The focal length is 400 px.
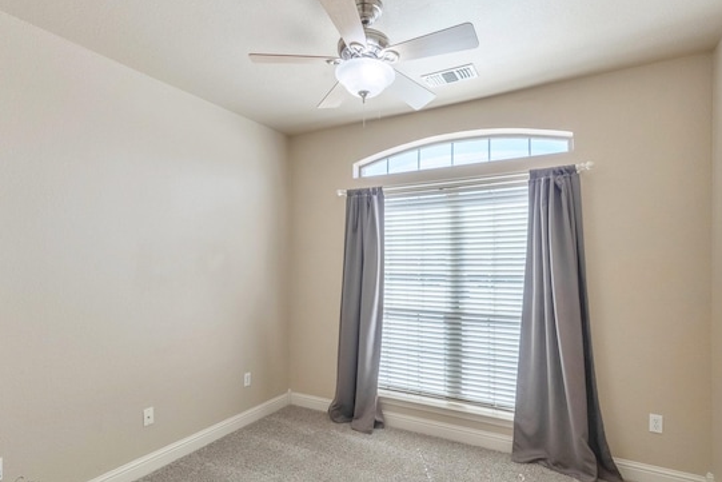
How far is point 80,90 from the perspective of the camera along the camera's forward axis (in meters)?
2.33

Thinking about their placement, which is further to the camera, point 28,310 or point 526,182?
point 526,182

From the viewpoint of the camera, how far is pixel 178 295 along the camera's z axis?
112 inches

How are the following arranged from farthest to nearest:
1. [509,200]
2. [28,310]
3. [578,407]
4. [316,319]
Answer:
[316,319] → [509,200] → [578,407] → [28,310]

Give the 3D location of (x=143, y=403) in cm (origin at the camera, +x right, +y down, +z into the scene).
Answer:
(-143, 108, 259)

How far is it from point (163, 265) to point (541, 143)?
9.22 ft

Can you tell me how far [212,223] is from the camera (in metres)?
3.13

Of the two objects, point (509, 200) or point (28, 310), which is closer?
point (28, 310)

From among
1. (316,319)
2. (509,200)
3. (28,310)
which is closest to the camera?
(28,310)

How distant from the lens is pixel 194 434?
2900 millimetres

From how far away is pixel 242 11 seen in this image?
1.99 meters

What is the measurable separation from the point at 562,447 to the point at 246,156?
3.23 m

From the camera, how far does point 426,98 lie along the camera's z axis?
2.26 metres

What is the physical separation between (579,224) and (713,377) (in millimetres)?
1117

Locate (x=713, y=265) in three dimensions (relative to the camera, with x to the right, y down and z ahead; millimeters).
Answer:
(2006, 140, 2251)

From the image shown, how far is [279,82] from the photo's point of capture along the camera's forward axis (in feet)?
9.00

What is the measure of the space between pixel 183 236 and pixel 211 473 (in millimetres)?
1617

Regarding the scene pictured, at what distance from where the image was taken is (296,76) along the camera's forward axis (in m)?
2.67

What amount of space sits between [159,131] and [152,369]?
1.62m

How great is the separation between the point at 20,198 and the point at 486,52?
2641mm

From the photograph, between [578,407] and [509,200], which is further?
[509,200]

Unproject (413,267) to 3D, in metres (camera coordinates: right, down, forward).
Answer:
(0.44, 0.23, 3.33)

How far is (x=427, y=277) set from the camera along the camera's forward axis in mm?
3253
